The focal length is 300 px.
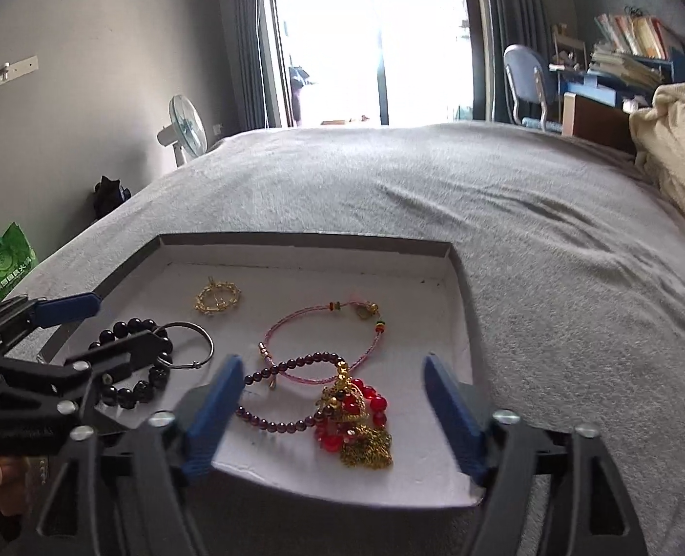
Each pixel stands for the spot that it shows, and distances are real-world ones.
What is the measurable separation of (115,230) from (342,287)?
41.1cm

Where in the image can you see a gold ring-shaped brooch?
(218, 298)

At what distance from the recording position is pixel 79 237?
37.6 centimetres

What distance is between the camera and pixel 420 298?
0.729 feet

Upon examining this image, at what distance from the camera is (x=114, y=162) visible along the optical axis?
1.192m

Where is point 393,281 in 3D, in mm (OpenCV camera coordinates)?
(41, 3, 241)

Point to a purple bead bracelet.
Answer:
(292,364)

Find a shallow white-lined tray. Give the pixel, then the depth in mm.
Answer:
[462,281], 193 mm

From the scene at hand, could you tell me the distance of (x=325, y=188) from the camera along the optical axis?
43.1 cm

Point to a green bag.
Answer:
(3, 261)

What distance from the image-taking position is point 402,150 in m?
0.598

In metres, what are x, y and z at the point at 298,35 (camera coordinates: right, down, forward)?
(-0.392, -2.309, 2.137)

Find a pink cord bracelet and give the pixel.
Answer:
[325,329]

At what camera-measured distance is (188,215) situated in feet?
1.306

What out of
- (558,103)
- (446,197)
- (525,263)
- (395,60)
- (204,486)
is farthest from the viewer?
(395,60)

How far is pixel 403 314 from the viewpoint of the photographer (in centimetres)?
21.2

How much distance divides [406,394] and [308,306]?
101 mm

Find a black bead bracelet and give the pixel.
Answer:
[127,395]

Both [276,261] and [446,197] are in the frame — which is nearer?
[276,261]

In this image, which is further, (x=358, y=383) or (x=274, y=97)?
(x=274, y=97)

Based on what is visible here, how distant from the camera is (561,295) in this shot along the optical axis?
0.207 m

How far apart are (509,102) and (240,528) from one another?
2.338 m

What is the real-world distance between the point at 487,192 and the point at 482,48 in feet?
7.241
